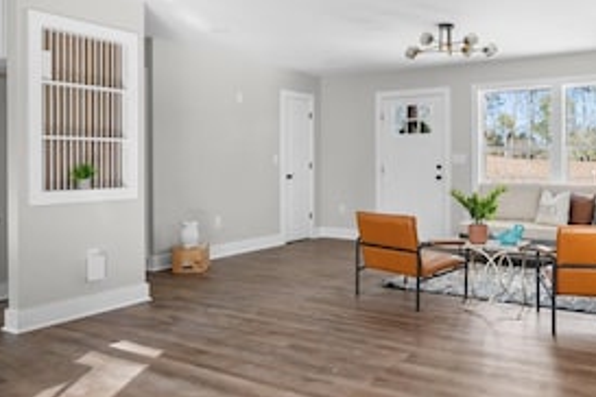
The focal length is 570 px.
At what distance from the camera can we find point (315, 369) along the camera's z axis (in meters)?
3.32

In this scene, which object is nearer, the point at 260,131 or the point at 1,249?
the point at 1,249

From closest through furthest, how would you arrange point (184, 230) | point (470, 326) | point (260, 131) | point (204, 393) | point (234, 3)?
point (204, 393), point (470, 326), point (234, 3), point (184, 230), point (260, 131)

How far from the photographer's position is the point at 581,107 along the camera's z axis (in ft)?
22.2

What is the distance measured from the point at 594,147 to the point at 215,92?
463 centimetres

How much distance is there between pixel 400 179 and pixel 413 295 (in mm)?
3343

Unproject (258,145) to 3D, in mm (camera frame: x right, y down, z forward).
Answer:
(-503, -739, 7684)

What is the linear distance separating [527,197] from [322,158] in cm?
324

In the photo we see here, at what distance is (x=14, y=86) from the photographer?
13.2ft

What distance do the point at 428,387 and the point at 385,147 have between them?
5562 mm

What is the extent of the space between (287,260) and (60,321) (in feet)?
9.92

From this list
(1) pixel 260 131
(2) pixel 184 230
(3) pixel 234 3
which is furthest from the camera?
(1) pixel 260 131

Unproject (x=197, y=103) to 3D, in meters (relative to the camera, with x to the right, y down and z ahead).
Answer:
(-1.16, -1.14, 6.77)

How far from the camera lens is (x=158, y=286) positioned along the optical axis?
18.2ft

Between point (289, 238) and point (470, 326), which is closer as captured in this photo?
point (470, 326)

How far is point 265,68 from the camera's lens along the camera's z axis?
773cm

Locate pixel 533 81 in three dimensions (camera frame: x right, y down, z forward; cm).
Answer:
(300, -149, 702)

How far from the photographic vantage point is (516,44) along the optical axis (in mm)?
6230

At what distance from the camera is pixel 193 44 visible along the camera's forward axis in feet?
21.8

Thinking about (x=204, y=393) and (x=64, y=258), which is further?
(x=64, y=258)

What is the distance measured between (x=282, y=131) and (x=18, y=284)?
15.2ft

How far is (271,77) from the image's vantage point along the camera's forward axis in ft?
25.8

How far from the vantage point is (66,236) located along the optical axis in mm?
4379
